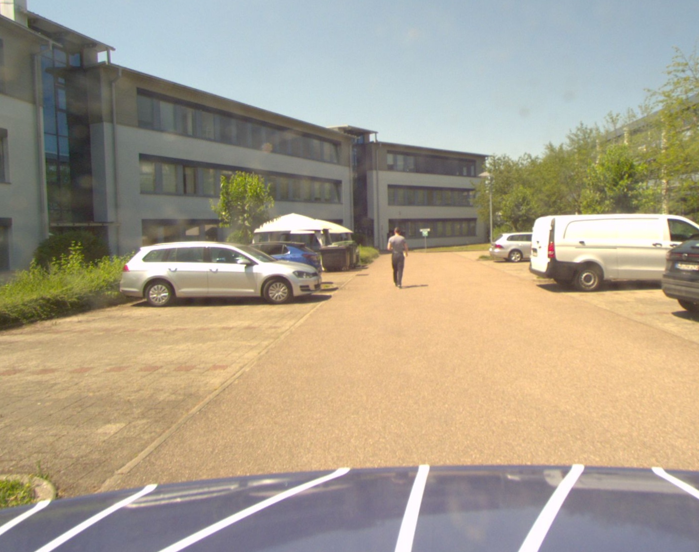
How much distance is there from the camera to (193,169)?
28439 millimetres

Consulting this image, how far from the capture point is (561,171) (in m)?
28.4

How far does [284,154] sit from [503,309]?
84.3 feet

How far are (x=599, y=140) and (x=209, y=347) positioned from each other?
32.9 metres

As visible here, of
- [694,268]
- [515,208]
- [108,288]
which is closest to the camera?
[694,268]

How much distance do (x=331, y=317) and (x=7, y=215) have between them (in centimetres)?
1509

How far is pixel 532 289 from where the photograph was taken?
1192 cm

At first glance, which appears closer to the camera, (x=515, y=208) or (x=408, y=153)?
(x=515, y=208)

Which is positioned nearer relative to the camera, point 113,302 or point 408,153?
point 113,302

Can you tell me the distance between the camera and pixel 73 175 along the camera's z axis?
2301cm

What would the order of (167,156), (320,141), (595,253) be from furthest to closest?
(320,141), (167,156), (595,253)

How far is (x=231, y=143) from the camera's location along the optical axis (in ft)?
93.4

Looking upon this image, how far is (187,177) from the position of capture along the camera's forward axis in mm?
26795

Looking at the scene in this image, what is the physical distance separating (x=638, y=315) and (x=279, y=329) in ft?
22.0

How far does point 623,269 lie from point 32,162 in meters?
21.2

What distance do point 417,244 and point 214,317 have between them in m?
35.1

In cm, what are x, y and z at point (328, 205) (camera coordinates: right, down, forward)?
(-139, -563, 3624)

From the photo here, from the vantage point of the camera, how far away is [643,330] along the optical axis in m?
6.70

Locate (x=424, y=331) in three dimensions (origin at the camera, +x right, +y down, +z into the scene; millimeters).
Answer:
(1343, 936, 7742)

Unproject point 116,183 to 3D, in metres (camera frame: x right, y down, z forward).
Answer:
(-10.42, -4.34, 22.78)

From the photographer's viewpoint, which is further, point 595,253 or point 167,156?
point 167,156

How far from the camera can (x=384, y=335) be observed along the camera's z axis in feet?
25.1

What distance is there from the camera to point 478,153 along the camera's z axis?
4720cm
